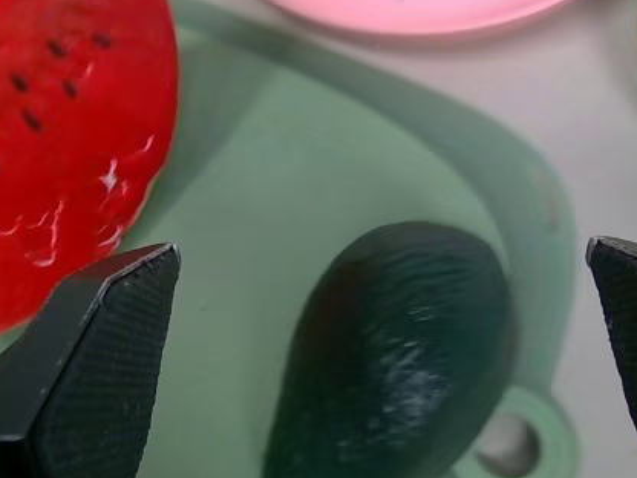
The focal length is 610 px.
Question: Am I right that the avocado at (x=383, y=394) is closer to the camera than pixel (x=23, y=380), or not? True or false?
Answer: false

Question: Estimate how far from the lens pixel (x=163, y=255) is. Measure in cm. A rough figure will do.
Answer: Approximately 9 centimeters.

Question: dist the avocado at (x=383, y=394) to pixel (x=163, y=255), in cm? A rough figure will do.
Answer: Close to 6 centimeters.

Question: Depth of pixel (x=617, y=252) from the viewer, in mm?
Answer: Its depth is about 92 millimeters.

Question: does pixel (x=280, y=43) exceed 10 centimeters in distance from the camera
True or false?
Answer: true

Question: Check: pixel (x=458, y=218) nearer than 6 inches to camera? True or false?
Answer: false

